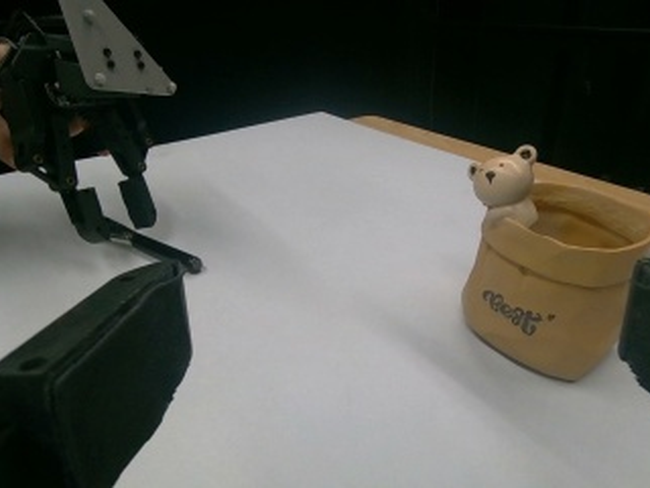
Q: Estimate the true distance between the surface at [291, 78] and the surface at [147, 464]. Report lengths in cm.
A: 111 cm
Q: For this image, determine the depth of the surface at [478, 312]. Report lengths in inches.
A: 9 in
